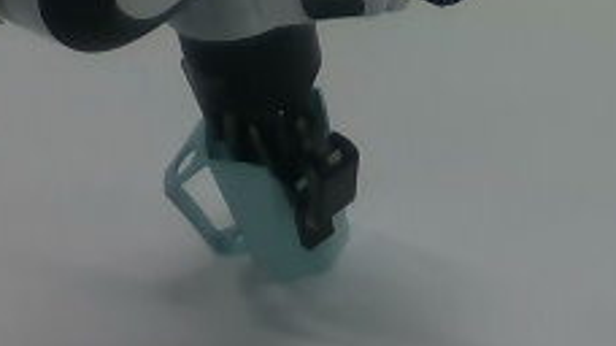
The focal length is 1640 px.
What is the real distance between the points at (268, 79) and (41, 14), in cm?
17.8
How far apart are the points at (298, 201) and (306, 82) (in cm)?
8.2
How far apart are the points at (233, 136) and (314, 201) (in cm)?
7.0
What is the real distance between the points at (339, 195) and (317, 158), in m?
0.051
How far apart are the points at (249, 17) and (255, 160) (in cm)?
17.5
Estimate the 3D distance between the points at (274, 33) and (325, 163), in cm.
7.8
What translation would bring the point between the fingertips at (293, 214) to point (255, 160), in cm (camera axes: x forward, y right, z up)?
-0.8, -2.2, 3.4
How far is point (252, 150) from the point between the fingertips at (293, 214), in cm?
4.8
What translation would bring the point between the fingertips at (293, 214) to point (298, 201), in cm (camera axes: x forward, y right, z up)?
-5.8, 0.8, 1.7
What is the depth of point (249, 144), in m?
0.977
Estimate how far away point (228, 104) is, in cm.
88.0
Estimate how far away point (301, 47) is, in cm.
87.7
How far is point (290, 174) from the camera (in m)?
0.925
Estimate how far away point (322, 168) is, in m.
0.885
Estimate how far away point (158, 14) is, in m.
0.745
